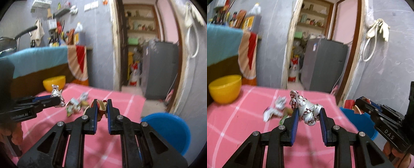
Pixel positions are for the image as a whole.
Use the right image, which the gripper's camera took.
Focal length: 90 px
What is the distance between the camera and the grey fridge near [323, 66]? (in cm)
It's about 115.3 centimeters away.
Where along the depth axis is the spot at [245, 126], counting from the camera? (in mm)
145 millimeters.
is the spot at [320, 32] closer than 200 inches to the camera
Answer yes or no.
yes
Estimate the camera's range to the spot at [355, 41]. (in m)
Around 0.803 meters.
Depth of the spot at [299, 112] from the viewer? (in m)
Close to 0.109 meters.
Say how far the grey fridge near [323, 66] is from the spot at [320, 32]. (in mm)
Best guess: 1206 millimeters.
